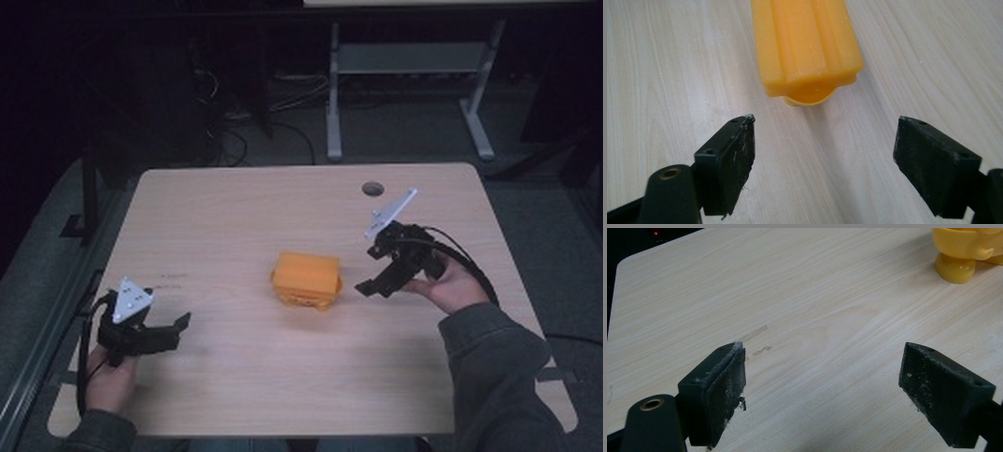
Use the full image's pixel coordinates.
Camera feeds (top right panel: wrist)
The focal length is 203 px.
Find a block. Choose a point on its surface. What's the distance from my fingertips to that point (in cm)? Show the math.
Where the fingertips would meet: at (820, 127), depth ≈ 11.2 cm
Block: at (806, 47), depth ≈ 13.9 cm
Forward = object depth - fingertip depth = 13.9 - 11.2 = 2.7 cm
Right of the fingertips ≈ -0.7 cm
Down from the fingertips ≈ -5.2 cm
Straight-line distance = √(forward² + right² + down²) = √(2.7² + (-0.7)² + (-5.2)²) = 5.9 cm
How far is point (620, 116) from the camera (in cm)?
21.5
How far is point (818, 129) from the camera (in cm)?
21.1
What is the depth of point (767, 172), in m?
0.20
